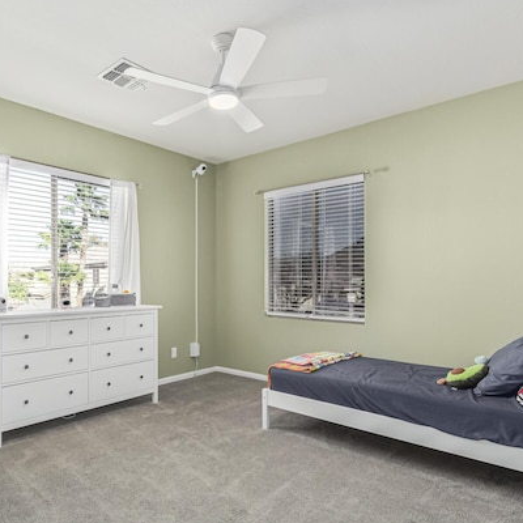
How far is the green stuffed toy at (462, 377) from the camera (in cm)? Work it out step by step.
Endpoints: (436, 383), (488, 370)
Actual size ≈ 33.3 cm
Size in the image = √((488 − 436)² + (383 − 370)²) = 54 px
Focal length ≈ 410 px
Depth = focal length × actual size / size in the image = 410 × 33.3 / 54 = 252.8 cm
